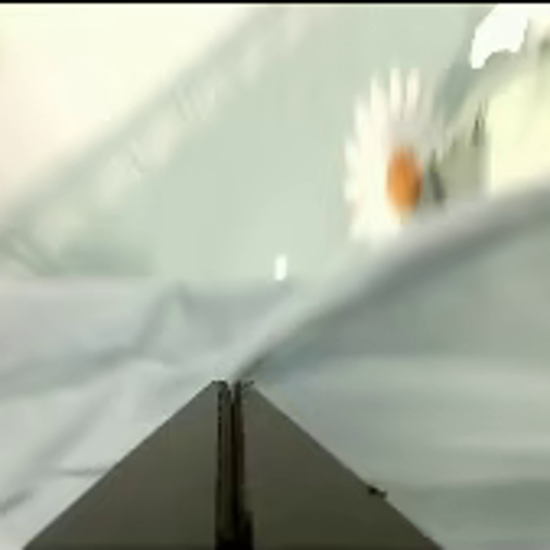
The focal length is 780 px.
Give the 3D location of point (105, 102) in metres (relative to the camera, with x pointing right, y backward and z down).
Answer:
(-0.074, -0.339, -0.075)

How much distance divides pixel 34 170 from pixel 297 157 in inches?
6.34

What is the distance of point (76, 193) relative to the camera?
330 mm

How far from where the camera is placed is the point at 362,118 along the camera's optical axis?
0.467 meters

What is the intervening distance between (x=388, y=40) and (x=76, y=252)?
0.819ft

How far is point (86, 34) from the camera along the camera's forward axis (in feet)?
1.076

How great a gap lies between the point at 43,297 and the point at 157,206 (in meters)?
0.071

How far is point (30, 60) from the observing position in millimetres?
307

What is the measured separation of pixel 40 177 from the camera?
316mm

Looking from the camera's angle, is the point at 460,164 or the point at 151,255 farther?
the point at 460,164

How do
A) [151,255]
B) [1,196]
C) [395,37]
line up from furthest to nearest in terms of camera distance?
[395,37] → [151,255] → [1,196]

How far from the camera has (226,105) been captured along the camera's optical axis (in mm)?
389

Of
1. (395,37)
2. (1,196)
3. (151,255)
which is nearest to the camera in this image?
(1,196)

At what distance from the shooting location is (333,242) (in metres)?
0.457

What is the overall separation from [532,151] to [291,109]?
0.206 metres

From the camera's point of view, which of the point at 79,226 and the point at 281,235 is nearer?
the point at 79,226

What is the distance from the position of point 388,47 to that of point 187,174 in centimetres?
17.7

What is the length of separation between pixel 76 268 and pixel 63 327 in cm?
2.6

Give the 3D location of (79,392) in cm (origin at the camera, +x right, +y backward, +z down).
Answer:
(-8.7, -34.3, 5.2)

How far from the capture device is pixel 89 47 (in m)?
0.330

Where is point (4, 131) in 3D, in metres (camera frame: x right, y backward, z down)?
(-0.105, -0.301, -0.056)

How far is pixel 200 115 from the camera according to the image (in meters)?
0.378

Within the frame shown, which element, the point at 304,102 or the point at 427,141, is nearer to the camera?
the point at 304,102
